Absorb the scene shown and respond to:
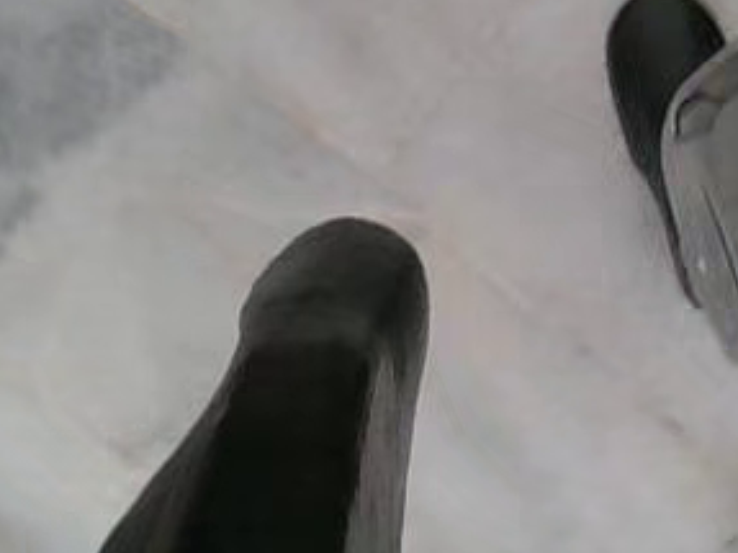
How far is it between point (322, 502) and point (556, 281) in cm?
54.2

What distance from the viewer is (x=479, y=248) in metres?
0.600

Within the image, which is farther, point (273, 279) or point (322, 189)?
point (322, 189)

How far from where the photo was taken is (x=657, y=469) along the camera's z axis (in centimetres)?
60.5

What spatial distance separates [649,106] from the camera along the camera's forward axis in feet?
1.745

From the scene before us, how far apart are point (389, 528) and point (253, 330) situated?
19 mm

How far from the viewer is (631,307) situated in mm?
588

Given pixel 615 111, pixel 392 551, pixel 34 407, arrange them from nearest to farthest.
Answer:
1. pixel 392 551
2. pixel 615 111
3. pixel 34 407

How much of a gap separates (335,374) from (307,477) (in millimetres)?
10

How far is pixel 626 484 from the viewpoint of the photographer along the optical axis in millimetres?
611

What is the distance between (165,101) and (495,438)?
277 millimetres

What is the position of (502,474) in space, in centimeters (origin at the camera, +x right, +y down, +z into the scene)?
(8.2, 12.0, 62.6)

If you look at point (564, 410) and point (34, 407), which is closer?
point (564, 410)

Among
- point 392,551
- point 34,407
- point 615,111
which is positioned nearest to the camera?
point 392,551

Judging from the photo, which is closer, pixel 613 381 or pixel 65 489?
pixel 613 381

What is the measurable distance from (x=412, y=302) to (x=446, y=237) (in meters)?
0.507

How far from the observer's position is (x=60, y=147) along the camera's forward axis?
636mm

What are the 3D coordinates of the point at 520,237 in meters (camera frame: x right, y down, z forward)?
(0.088, -0.022, 0.594)

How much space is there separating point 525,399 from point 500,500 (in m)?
0.066

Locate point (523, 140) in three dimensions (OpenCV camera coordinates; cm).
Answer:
(8.8, -7.7, 58.1)

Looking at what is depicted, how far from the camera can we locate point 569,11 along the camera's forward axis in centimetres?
55.9

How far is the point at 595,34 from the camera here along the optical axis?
559mm

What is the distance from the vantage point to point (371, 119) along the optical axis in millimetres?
596
